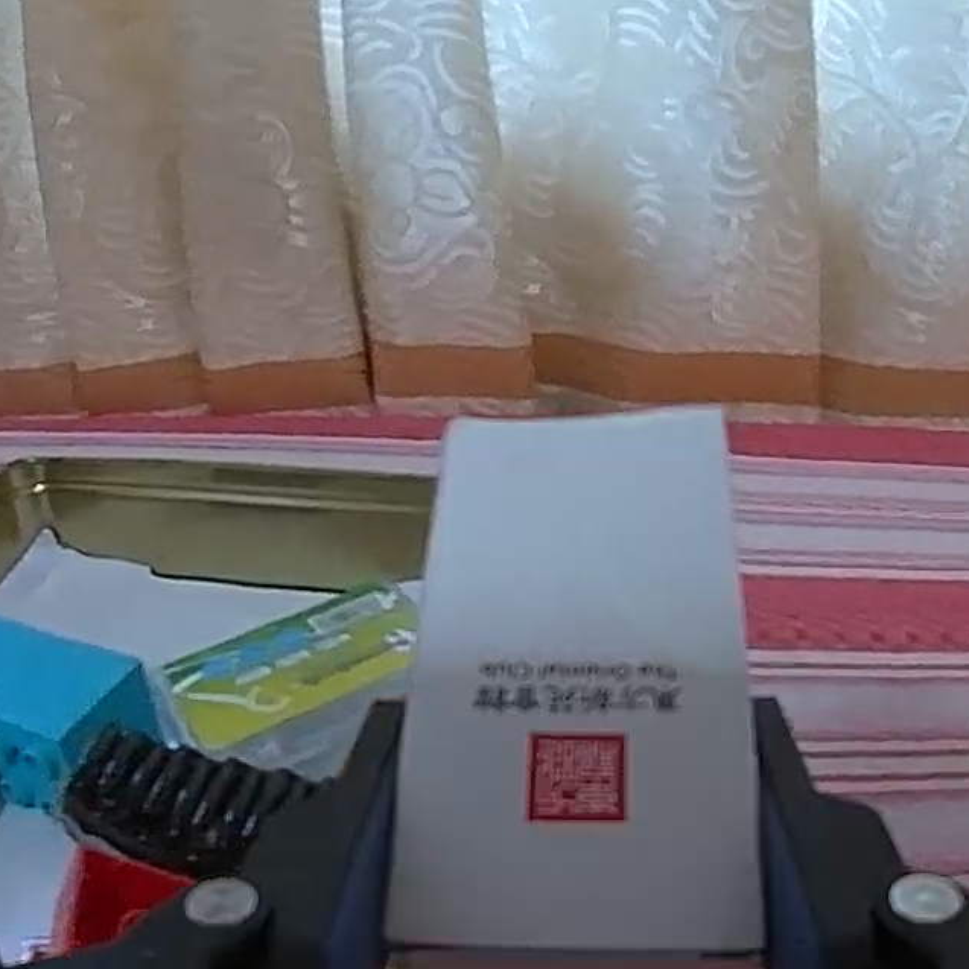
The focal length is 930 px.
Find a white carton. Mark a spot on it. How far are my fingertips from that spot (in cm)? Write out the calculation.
Where the fingertips would meet: at (571, 734), depth ≈ 13.1 cm
White carton: at (586, 670), depth ≈ 10.7 cm
Forward = object depth − fingertip depth = 10.7 − 13.1 = -2.4 cm
Right of the fingertips ≈ 0.2 cm
Down from the fingertips ≈ -1.4 cm
Straight-line distance = √(forward² + right² + down²) = √((-2.4)² + 0.2² + (-1.4)²) = 2.8 cm
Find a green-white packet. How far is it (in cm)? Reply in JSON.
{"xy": [282, 662], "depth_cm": 23.4}
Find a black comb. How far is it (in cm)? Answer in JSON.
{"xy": [183, 799], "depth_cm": 16.4}
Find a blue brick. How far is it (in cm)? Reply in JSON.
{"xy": [31, 708], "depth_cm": 20.0}
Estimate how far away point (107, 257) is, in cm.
45.0
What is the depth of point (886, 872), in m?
0.082
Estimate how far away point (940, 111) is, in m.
0.433
